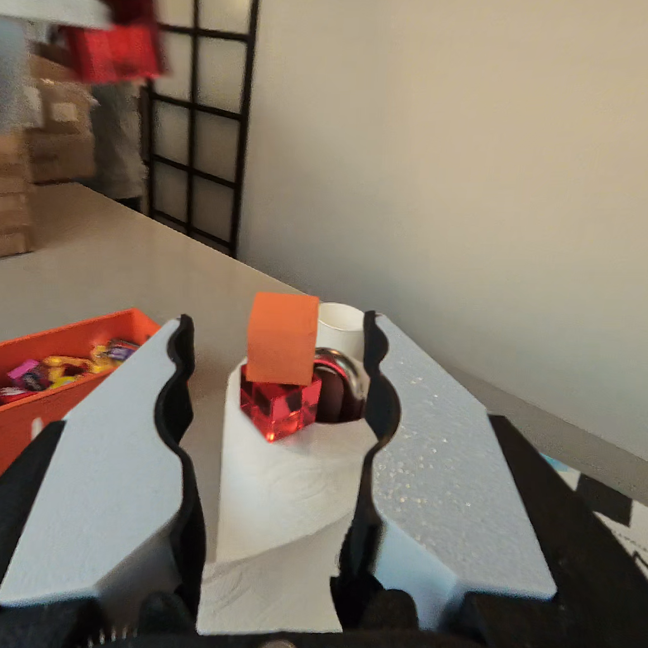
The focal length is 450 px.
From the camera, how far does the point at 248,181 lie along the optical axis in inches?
114.30

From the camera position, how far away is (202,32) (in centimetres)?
276.3

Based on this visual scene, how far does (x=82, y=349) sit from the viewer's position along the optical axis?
57.9cm

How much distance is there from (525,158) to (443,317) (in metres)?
0.784

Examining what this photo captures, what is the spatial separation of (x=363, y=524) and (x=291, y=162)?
9.130ft

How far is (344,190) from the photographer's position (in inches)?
99.39

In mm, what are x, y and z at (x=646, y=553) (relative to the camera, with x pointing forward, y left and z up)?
(186, -127, -93)

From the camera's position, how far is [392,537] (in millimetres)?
68

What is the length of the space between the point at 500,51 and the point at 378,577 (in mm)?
2282

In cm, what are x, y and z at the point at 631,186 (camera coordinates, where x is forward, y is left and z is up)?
(181.7, -111.6, 49.1)

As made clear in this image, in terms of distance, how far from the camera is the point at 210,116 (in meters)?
2.913

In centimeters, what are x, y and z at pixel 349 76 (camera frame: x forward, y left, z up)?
(234.7, -10.4, 120.6)

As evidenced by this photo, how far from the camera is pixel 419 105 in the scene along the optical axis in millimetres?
2187

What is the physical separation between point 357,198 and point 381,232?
23.3 cm

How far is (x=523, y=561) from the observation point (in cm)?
6.6

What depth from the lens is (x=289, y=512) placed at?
162 millimetres
